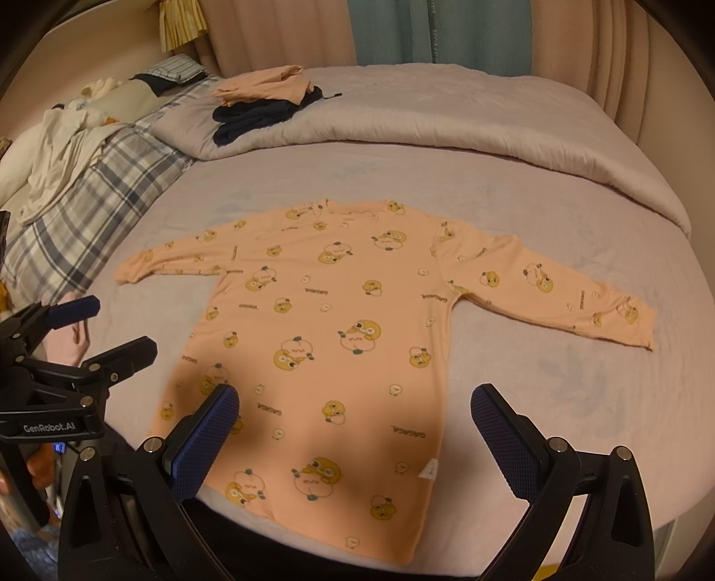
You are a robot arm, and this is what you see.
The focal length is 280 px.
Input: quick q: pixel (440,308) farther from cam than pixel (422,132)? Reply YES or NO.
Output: NO.
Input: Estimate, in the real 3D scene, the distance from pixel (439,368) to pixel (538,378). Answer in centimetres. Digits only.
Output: 11.0
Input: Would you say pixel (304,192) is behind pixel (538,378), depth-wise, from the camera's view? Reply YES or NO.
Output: YES.
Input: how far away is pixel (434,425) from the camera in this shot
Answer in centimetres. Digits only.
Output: 20.6
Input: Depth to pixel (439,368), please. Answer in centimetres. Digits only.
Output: 23.5
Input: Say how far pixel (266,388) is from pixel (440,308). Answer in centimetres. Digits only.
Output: 19.2
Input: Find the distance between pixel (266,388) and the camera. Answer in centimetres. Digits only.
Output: 24.3
